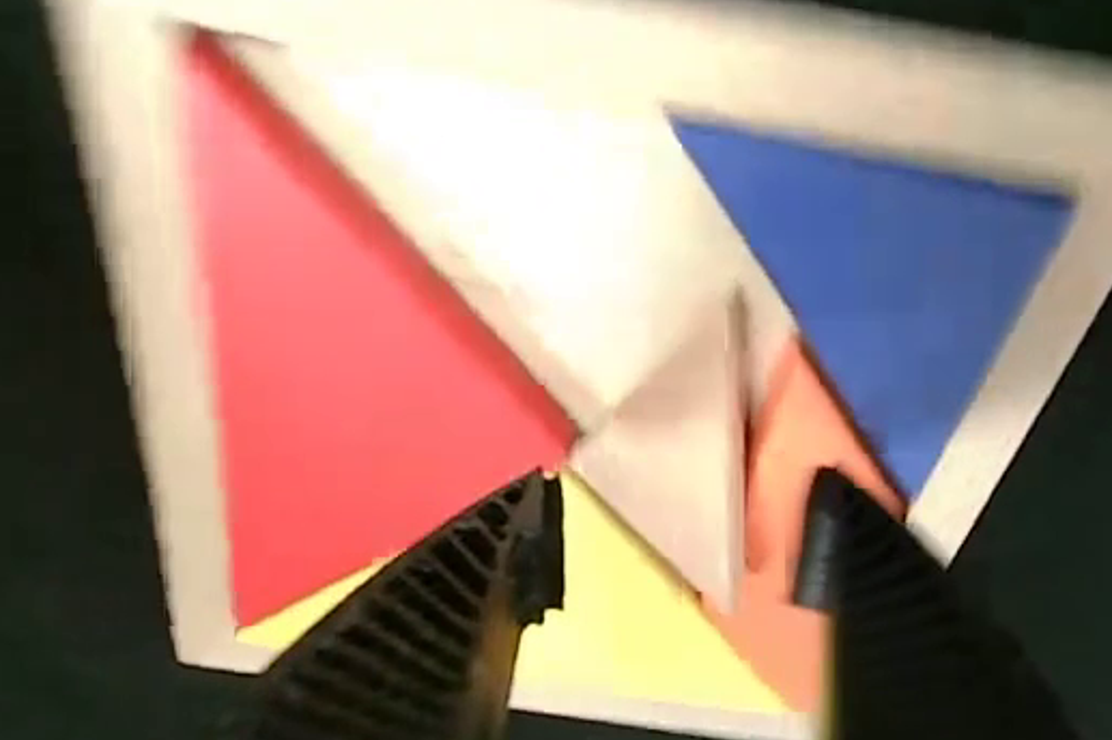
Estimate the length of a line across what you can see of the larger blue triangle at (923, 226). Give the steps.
Actual size: about 2.9 cm
Edges: (789, 310), (997, 180)
Apparent size = sqrt((997 - 789)^2 + (310 - 180)^2) = 245 px
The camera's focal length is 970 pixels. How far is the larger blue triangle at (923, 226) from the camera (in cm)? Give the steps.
Distance = focal length * actual size / apparent size = 970 * 2.9 / 245 = 11.5 cm
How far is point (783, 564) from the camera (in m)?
0.151
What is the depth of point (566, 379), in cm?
13.9
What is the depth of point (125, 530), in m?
0.158
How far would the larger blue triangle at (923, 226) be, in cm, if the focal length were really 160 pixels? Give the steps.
Distance = focal length * actual size / apparent size = 160 * 2.9 / 245 = 1.9 cm
